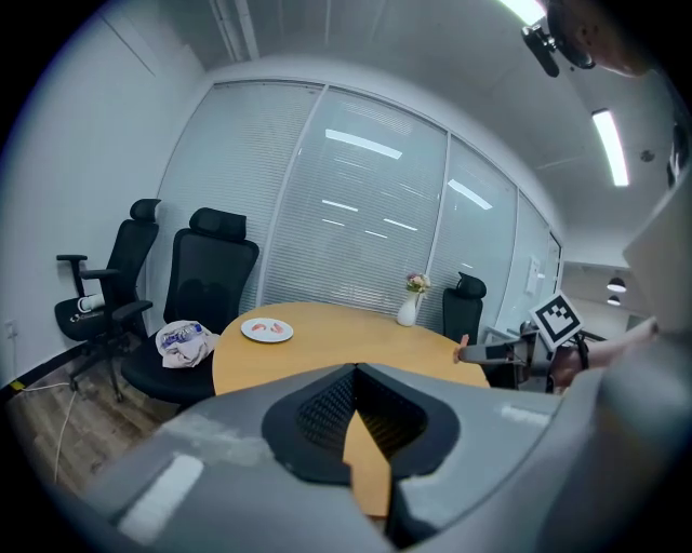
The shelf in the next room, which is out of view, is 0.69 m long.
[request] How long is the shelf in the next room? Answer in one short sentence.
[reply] The shelf in the next room is 0.69 m long.
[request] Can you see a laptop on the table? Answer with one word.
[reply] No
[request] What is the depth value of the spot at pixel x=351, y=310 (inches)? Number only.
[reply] 37.3
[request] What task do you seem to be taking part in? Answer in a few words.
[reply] Moving food-like items at a table
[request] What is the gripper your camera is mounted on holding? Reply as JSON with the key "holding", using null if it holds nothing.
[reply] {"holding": null}
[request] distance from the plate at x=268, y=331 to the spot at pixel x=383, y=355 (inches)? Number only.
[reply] 14.1
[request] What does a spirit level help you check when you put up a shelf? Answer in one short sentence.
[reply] A spirit level helps check whether the shelf is horizontal.
